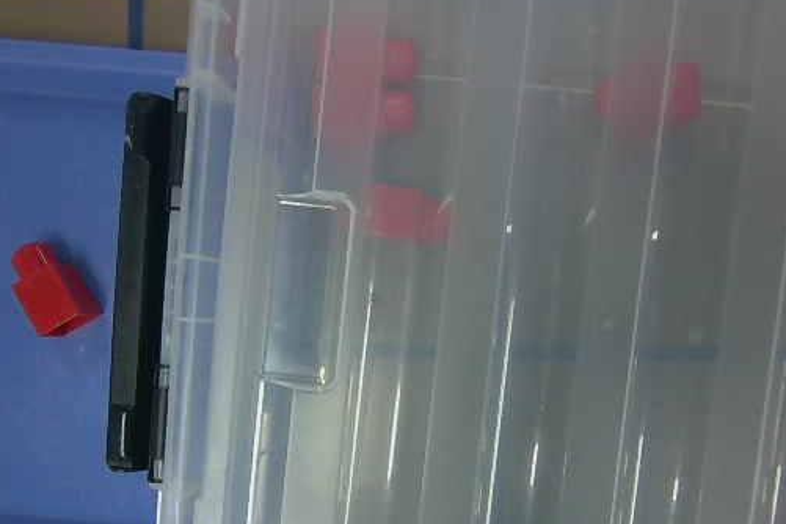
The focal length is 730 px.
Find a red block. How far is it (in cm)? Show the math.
Position in the image: (55, 297)
Edge pixels: (24, 247), (74, 330)
Span in the image = sqrt((74 - 24)**2 + (330 - 247)**2) = 97 px
True span ~ 6.0 cm
Depth = focal length * true span / span in the image = 730 * 6.0 / 97 = 45.2 cm
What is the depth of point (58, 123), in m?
0.474
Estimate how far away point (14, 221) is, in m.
0.479
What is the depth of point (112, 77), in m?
0.459
